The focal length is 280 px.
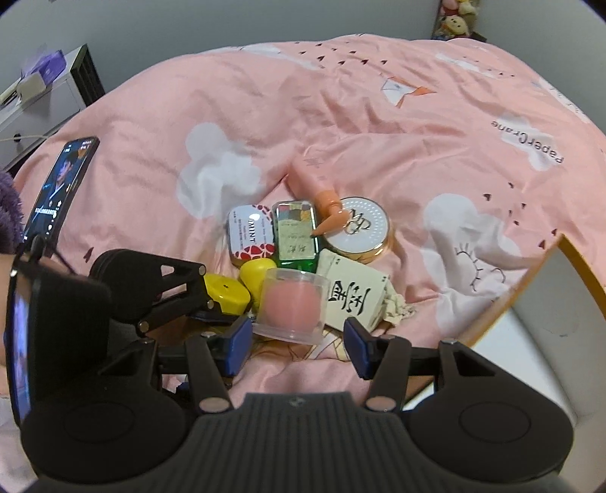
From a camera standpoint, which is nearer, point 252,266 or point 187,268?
point 187,268

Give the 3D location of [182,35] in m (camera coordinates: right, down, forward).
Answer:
(-0.494, -0.940, 0.873)

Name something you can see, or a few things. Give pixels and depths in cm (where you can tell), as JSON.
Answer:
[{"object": "clear tub", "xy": [291, 309]}, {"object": "pink bedspread", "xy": [341, 113], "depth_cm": 36.4}, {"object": "cardboard box", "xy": [545, 303]}]

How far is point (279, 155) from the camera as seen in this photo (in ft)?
1.085

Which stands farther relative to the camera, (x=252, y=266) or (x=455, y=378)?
(x=252, y=266)

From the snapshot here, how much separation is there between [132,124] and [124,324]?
208 mm

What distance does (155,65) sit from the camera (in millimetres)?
274

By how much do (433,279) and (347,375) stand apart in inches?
5.17

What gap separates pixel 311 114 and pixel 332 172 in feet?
0.311

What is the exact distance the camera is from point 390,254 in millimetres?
288

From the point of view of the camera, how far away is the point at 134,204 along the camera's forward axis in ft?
0.745

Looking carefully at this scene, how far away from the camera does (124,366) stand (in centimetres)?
7.6

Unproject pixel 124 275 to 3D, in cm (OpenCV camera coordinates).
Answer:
(-9.8, 1.2, 14.0)

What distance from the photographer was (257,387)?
24.1cm

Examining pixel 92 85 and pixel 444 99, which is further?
pixel 92 85

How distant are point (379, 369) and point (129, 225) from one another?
0.234 metres

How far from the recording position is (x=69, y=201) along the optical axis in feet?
0.688

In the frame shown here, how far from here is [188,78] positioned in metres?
0.267
